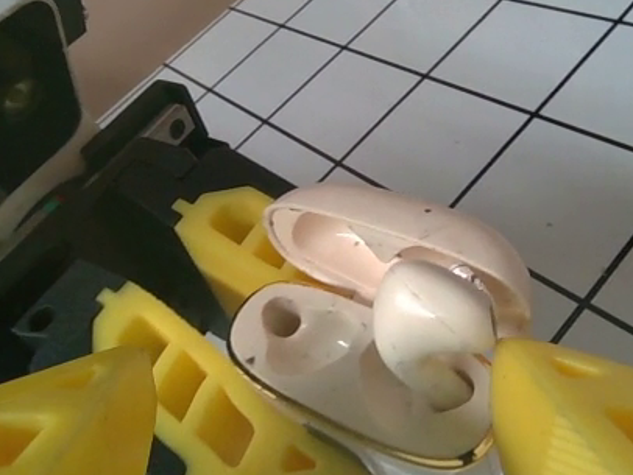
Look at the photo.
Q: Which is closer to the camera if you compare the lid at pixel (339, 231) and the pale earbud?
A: the pale earbud
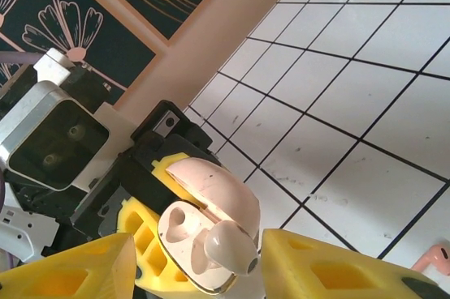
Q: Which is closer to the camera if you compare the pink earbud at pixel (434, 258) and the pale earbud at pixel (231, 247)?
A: the pale earbud
